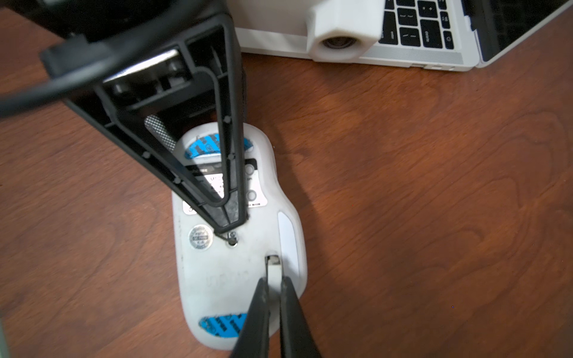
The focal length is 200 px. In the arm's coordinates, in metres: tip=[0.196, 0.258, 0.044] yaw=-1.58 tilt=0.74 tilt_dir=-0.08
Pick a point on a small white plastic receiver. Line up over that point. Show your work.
Small white plastic receiver: at (272, 269)
Where the gripper would land: (279, 290)
Offset right in the image ≈ -0.004 m
Offset up in the image ≈ 0.009 m
Image right, in the arm's axes = (cos(yaw), sin(yaw)) = (cos(-1.58), sin(-1.58)) = (-0.009, -1.000)
Image up, in the arm's axes = (-sin(yaw), cos(yaw)) = (1.000, -0.009)
Move = offset right × image right + offset up × image up = -0.004 × (-0.009, -1.000) + 0.009 × (1.000, -0.009) = (0.009, 0.004) m
Target = tip + move = (0.196, 0.258) + (0.009, 0.004) = (0.205, 0.262) m
Distance to move = √(0.009² + 0.004²) = 0.010 m
Lined up to begin with (within 0.02 m)? 0.010 < 0.02, so yes
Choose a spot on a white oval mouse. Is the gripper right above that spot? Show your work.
White oval mouse: at (223, 278)
Where the gripper would land: (279, 290)
Offset right in the image ≈ -0.027 m
Offset up in the image ≈ 0.005 m
Image right, in the arm's axes = (cos(yaw), sin(yaw)) = (cos(-1.58), sin(-1.58)) = (-0.009, -1.000)
Image up, in the arm's axes = (-sin(yaw), cos(yaw)) = (1.000, -0.009)
Move = offset right × image right + offset up × image up = -0.027 × (-0.009, -1.000) + 0.005 × (1.000, -0.009) = (0.005, 0.027) m
Target = tip + move = (0.196, 0.258) + (0.005, 0.027) = (0.201, 0.285) m
Distance to move = √(0.005² + 0.027²) = 0.027 m
Lined up (within 0.02 m)? 0.027 ≥ 0.02, so no
